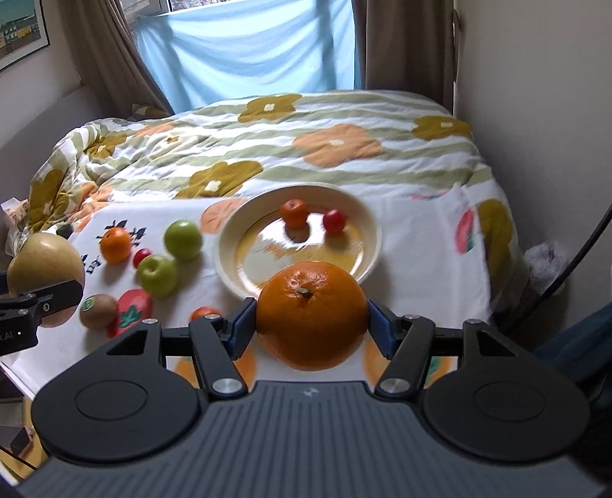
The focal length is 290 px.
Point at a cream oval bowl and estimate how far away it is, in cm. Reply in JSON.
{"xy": [256, 222], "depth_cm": 39.3}
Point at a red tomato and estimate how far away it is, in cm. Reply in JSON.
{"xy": [334, 220], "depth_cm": 35.2}
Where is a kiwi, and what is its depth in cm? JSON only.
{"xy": [98, 310], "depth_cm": 28.1}
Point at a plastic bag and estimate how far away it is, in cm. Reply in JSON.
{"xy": [547, 260], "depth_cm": 57.5}
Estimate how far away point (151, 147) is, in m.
1.077
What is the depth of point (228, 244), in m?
0.353
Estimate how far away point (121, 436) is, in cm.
3.4
